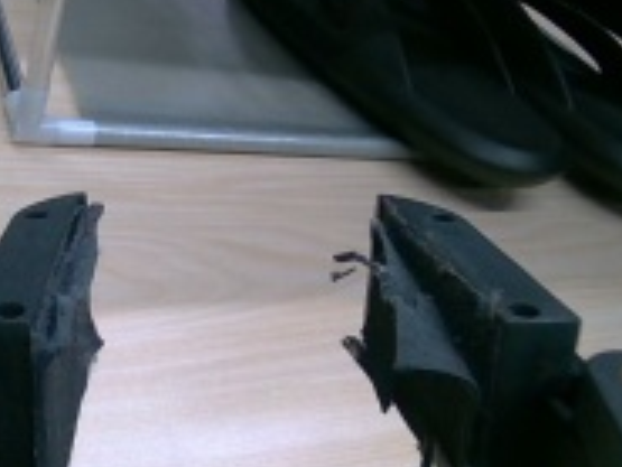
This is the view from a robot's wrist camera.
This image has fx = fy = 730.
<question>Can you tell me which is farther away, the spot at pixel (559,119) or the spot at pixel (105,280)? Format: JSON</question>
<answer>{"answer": "spot at pixel (559,119)"}</answer>
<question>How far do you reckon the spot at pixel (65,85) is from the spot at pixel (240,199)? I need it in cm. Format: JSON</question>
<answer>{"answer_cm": 10.0}</answer>
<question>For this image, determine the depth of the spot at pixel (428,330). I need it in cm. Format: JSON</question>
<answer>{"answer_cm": 8.9}</answer>
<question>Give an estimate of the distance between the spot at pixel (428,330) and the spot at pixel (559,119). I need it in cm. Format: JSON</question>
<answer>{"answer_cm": 38.5}</answer>
